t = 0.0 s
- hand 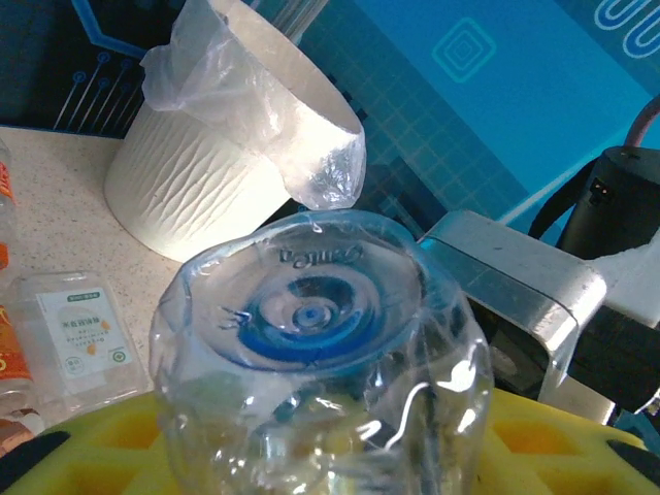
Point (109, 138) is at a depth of 65 cm.
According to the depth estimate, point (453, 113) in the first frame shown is 63 cm from the camera.
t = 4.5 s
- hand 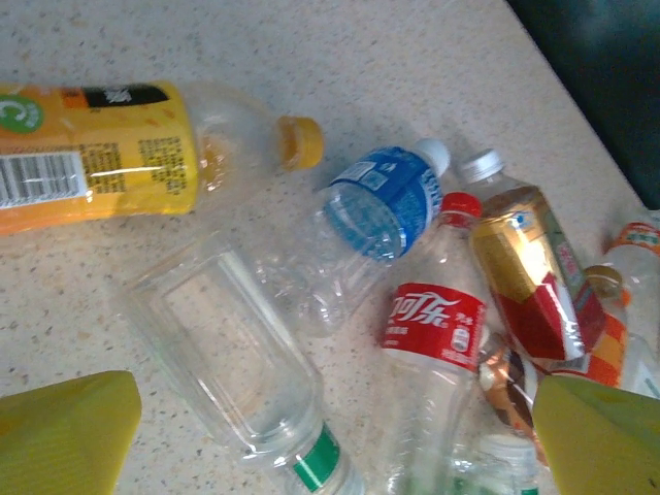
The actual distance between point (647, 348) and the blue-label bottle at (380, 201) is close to 36 cm.
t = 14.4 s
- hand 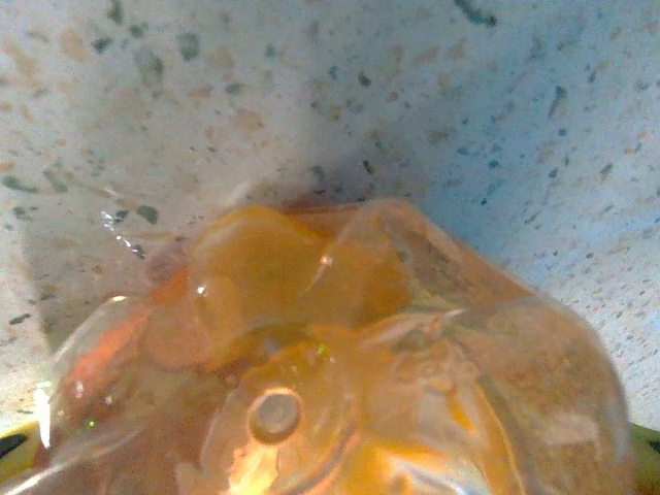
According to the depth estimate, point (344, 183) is 6 cm from the camera.
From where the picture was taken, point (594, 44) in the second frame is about 44 cm away.
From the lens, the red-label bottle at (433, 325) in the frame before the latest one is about 25 cm away.
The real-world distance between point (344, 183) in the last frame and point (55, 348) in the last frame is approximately 5 cm.
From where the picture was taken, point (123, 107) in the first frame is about 64 cm away.
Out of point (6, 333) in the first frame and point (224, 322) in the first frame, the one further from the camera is point (6, 333) in the first frame.
